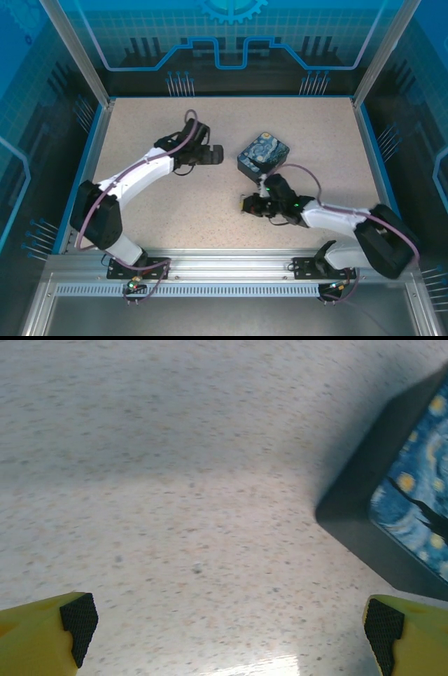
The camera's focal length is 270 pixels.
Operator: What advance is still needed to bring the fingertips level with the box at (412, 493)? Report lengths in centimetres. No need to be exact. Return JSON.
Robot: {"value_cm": 11}
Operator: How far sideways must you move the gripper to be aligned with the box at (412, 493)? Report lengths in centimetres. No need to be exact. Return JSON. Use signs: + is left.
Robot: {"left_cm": -13}
